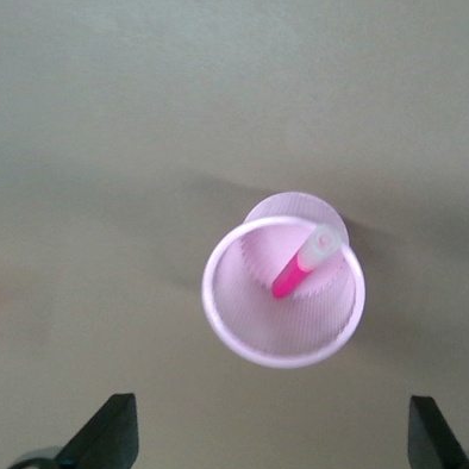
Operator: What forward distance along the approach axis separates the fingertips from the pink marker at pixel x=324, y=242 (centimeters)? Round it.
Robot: About 9 centimeters
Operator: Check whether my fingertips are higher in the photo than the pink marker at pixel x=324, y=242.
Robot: No
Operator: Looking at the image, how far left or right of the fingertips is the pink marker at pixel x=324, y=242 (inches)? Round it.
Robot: 1 inch right
